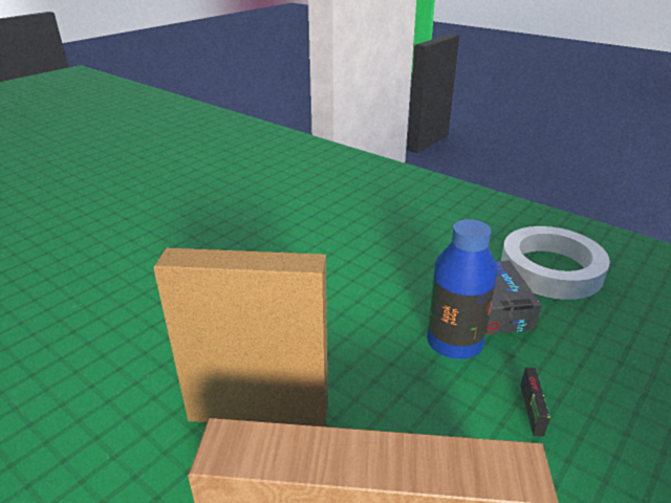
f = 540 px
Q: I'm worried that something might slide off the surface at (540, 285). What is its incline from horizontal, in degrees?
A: 90 degrees
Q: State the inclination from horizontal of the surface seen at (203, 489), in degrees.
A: 90 degrees
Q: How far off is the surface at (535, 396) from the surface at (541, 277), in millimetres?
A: 169 mm
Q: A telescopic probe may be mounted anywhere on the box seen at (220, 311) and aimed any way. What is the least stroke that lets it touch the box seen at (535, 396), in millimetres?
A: 159 mm
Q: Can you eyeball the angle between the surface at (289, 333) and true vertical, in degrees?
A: 0 degrees
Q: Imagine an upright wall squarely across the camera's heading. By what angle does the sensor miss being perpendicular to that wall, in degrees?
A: 57 degrees
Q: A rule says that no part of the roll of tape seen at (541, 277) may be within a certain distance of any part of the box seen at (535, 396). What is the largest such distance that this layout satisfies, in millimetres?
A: 135 mm
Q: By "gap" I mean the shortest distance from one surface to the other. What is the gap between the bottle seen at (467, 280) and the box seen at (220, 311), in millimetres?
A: 116 mm
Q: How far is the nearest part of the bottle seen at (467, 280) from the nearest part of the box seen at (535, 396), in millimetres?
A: 47 mm
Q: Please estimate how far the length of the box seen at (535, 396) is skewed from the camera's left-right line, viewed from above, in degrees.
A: 84 degrees
